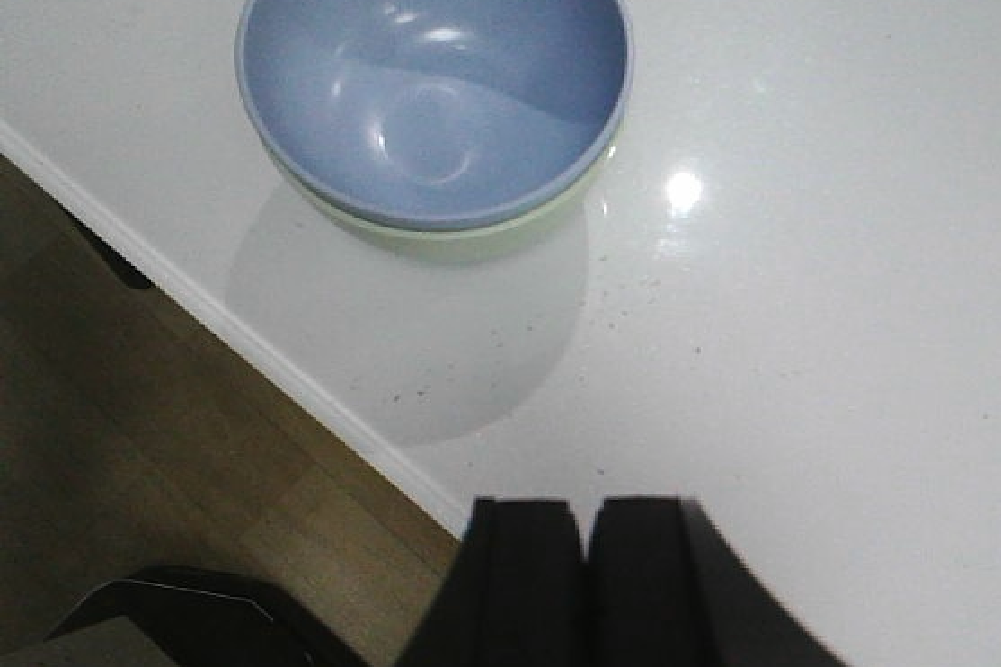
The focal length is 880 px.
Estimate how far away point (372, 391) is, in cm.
33.1
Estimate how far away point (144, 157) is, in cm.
36.7
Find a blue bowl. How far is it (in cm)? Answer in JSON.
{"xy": [434, 63], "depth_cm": 36.1}
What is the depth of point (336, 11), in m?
0.336
